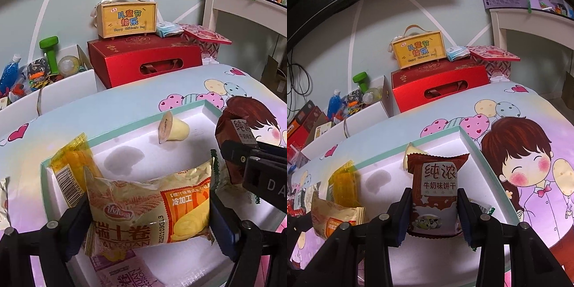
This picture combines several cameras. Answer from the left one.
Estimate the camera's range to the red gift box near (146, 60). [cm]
Somewhere near 41cm.
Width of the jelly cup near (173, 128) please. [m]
Just about 0.05m.
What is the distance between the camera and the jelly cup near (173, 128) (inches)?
Close to 9in.
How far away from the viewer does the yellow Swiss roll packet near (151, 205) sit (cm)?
9cm or so.
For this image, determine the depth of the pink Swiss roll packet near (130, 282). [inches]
Its depth is about 4in.
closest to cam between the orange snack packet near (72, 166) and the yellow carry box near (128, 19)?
That's the orange snack packet.
